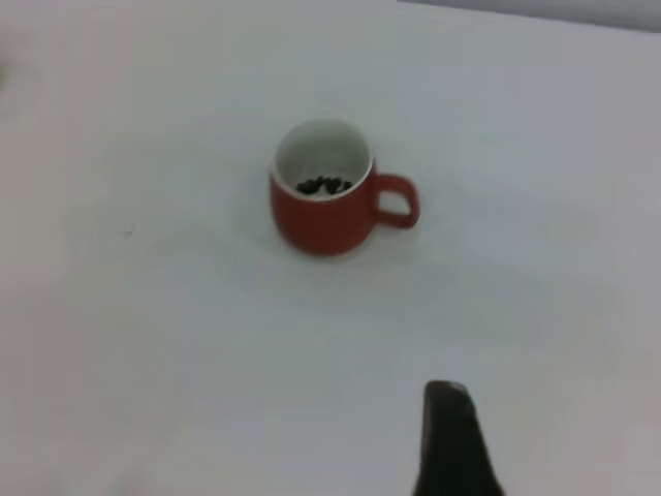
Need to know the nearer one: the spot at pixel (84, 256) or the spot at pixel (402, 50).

The spot at pixel (84, 256)

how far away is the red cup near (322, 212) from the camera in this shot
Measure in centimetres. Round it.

48 cm

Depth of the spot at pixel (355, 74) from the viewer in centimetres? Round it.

63 cm

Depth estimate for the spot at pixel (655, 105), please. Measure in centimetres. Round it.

60 cm

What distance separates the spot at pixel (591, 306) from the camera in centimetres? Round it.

50 cm

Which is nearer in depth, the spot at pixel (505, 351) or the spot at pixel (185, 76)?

The spot at pixel (505, 351)

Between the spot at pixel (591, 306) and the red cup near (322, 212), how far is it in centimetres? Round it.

23 cm

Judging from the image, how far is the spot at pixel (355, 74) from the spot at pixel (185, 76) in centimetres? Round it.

17 cm

